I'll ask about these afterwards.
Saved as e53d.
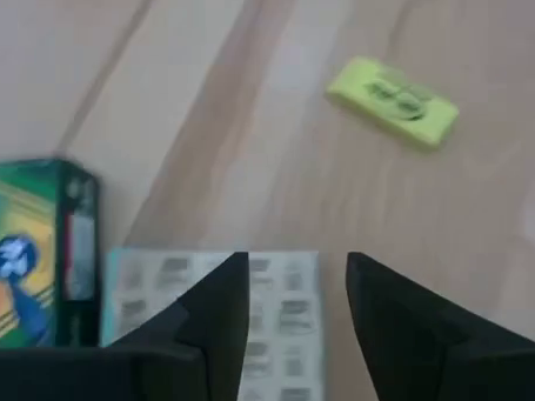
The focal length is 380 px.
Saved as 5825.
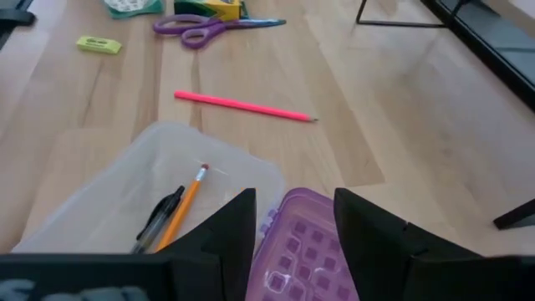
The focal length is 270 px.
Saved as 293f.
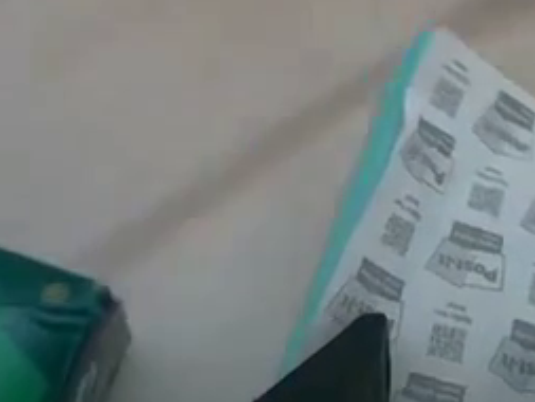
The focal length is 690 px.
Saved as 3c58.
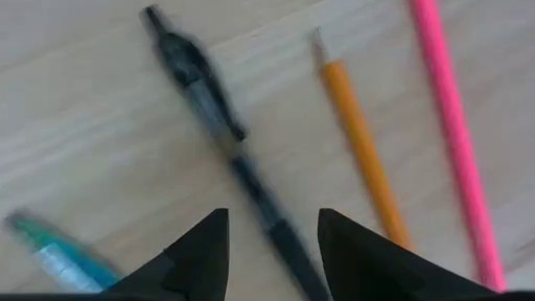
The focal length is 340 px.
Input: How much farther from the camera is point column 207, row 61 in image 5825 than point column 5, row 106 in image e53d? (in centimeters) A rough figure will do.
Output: 20 cm
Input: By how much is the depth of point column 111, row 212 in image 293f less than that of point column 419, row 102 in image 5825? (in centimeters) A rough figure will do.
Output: 28 cm
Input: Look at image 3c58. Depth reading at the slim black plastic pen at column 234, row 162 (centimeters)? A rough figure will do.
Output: 12 cm
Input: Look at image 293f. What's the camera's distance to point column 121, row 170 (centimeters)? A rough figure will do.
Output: 10 cm
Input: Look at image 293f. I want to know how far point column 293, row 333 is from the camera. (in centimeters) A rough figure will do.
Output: 9 cm
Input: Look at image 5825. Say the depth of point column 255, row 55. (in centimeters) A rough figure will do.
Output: 39 cm
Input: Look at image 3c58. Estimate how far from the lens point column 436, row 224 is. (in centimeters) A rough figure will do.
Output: 15 cm
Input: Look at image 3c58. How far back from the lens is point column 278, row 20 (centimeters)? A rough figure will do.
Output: 13 cm
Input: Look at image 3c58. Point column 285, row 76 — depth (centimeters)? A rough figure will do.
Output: 13 cm
